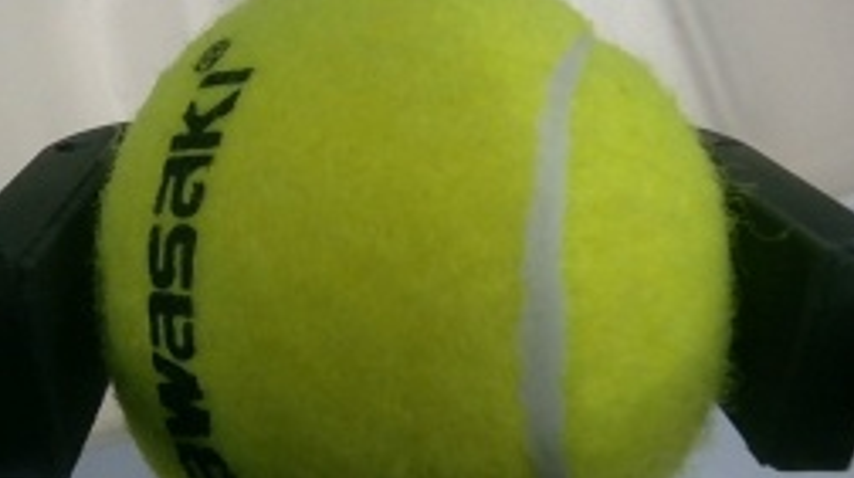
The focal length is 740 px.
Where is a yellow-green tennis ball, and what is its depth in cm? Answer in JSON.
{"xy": [411, 255], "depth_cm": 6.0}
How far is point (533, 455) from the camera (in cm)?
6.1
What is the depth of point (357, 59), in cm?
6.7
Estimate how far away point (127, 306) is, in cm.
7.1
